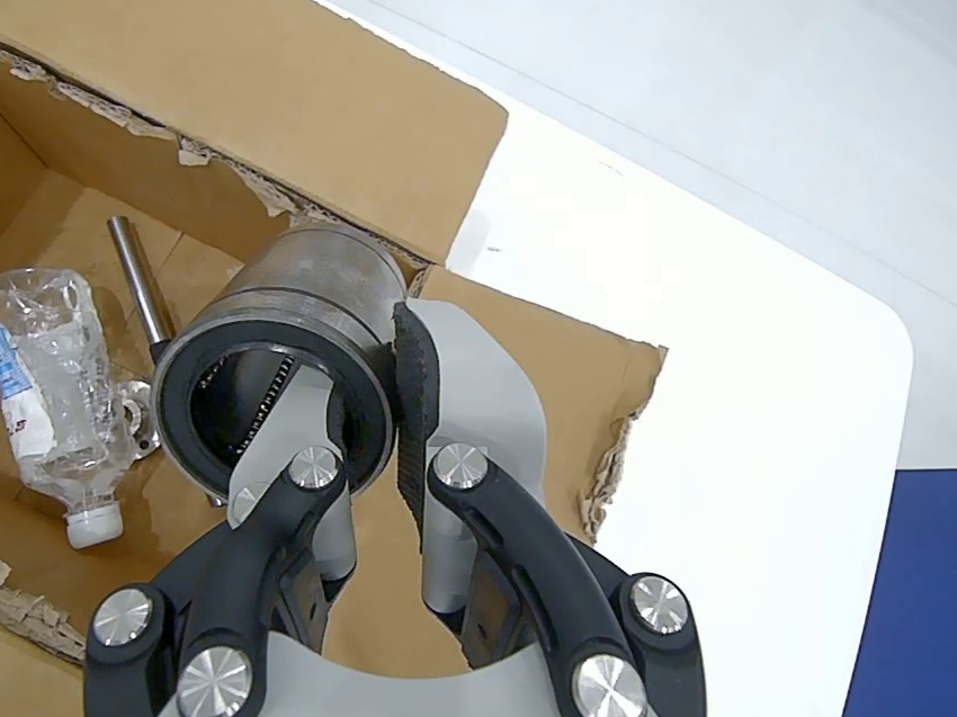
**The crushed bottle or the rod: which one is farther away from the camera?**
rod

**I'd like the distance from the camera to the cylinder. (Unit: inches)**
4.5

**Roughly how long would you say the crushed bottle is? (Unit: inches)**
6.9

